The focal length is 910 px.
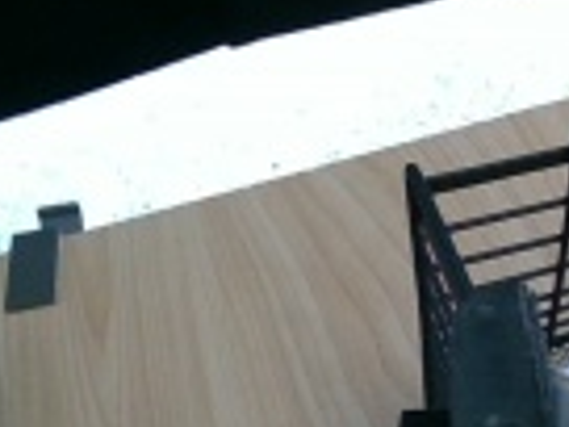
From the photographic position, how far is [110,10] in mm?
1208

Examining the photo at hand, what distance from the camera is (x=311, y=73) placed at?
1475 mm

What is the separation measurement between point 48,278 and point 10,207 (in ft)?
3.34

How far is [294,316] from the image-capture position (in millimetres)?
392

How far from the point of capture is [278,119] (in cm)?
142.1

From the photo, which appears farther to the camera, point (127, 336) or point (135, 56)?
point (135, 56)

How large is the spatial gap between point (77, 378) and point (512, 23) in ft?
4.08

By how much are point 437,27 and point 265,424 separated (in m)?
1.24

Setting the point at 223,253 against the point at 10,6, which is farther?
the point at 10,6

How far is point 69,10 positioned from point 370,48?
0.49 m

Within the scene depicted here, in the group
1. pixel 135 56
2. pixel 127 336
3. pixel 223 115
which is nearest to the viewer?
pixel 127 336

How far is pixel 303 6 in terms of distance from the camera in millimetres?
1281

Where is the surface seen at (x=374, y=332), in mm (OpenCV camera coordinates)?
(38, 50, 379)

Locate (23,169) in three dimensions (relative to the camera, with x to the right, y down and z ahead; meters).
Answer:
(-0.370, -0.059, 1.456)

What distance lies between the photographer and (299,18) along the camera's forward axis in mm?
1293

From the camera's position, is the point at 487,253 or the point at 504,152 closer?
the point at 487,253

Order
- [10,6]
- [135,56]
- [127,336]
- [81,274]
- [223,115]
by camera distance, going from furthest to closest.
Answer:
[223,115]
[135,56]
[10,6]
[81,274]
[127,336]

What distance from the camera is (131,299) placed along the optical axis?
41.4 cm

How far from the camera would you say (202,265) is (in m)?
0.42

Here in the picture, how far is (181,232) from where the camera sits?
0.44 m

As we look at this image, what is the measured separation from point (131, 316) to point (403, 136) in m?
0.98

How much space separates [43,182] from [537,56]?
0.76m

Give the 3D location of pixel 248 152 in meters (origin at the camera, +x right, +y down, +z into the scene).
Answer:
(-0.045, -0.086, 1.381)
